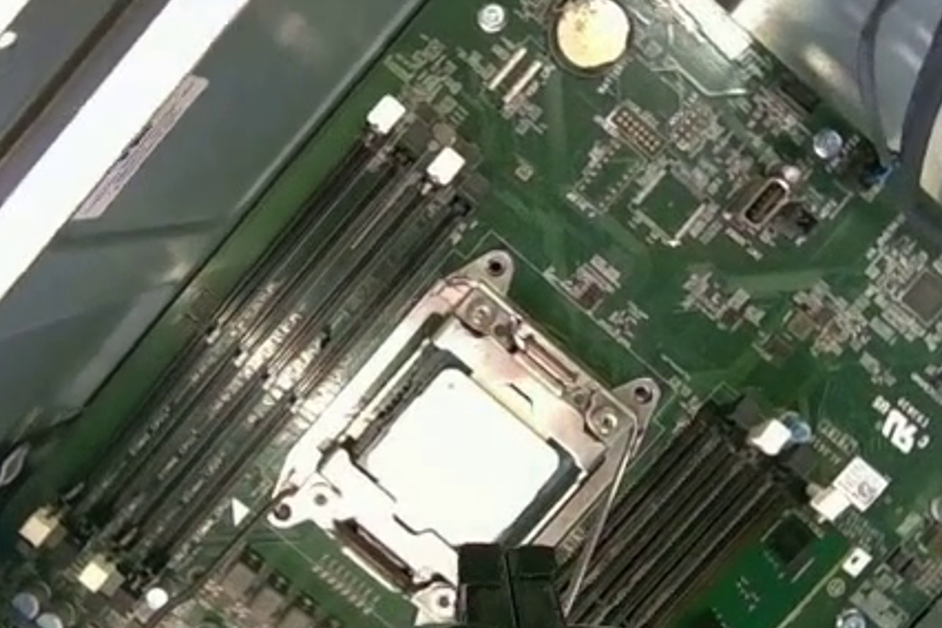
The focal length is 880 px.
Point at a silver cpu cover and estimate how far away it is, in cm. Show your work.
Pixel: (469, 434)
Edge pixels: (364, 565), (556, 346)
Span in the image = √((556 - 364)² + (565 - 346)²) = 291 px
Real span ≈ 8.3 cm
Depth = focal length · real span / span in the image = 880 · 8.3 / 291 = 25.1 cm
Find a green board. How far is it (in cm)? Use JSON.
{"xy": [622, 171], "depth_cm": 24.8}
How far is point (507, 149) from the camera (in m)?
0.247
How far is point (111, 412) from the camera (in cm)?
25.1
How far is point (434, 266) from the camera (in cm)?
24.9
